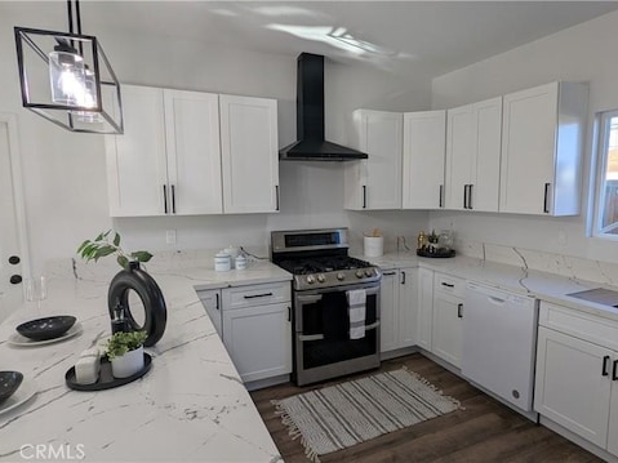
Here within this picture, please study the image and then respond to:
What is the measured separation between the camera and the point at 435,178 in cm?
359

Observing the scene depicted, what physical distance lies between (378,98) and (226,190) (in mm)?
1921

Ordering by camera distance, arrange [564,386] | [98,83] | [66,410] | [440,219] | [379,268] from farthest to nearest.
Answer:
[440,219] > [379,268] > [564,386] > [98,83] > [66,410]

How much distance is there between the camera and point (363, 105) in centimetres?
387

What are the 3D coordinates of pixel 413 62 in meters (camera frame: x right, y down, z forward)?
(1.02, -1.63, 3.55)

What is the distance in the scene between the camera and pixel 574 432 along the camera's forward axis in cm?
219

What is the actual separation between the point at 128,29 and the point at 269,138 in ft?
4.31

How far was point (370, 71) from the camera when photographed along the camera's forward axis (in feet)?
12.6

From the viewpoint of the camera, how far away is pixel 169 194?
3.00 m

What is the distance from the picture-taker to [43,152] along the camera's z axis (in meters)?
2.96

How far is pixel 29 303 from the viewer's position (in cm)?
228

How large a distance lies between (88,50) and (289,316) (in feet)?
8.43

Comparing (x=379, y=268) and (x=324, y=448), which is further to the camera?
(x=379, y=268)

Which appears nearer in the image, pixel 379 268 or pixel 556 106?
pixel 556 106

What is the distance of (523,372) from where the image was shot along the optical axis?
2.47 m

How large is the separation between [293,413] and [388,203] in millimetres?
2069

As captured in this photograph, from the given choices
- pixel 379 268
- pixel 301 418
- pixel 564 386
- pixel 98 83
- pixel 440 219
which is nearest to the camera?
pixel 98 83

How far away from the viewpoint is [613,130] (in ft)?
8.28

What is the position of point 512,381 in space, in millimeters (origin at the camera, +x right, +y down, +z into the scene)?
(1450, 1062, 2548)

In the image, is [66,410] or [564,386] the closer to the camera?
[66,410]

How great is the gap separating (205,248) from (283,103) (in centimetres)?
151

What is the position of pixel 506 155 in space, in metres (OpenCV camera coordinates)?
(1.60, -0.62, 2.91)

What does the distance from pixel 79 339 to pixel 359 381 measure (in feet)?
7.10
